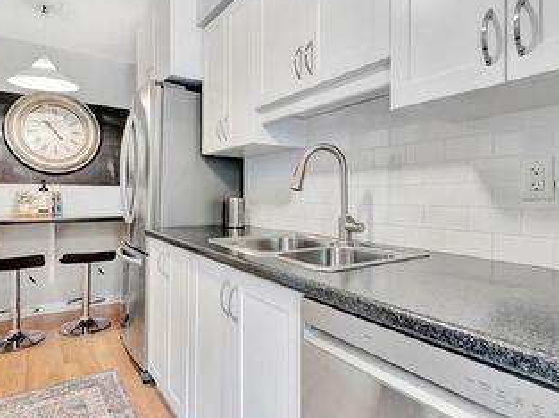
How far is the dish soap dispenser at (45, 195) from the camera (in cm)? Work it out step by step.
Opposite edges: (45, 180), (43, 214)
Real span ~ 28.1 cm
Apparent span = sqrt((45 - 43)**2 + (214 - 180)**2) = 34 px
Focal length ~ 380 px
Distance from the camera = focal length * real span / apparent span = 380 * 28.1 / 34 = 314.1 cm
